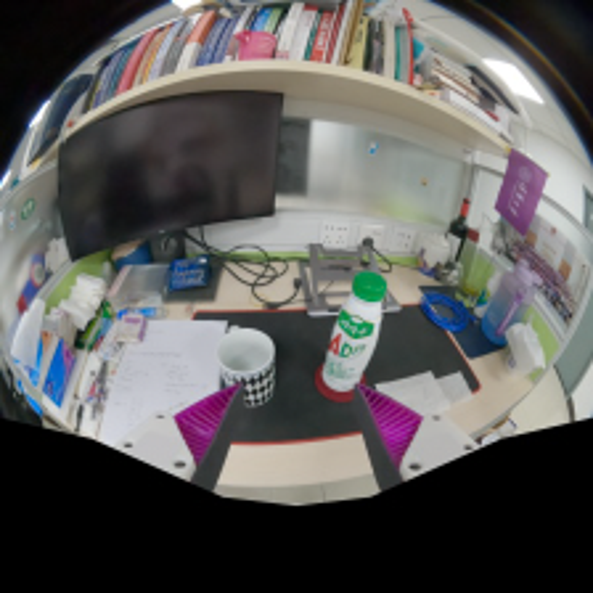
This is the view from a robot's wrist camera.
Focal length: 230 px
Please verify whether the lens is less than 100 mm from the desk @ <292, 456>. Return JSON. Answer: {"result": false}
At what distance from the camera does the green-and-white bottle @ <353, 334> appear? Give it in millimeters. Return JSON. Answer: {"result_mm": 271}
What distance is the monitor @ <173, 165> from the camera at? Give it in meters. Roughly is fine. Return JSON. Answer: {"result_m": 0.38}
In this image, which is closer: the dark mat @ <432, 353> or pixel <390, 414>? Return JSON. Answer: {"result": "pixel <390, 414>"}
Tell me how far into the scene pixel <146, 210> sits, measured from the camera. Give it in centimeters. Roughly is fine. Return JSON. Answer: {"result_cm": 41}
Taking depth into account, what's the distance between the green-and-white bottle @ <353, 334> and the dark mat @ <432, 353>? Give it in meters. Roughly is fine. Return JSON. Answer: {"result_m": 0.27}
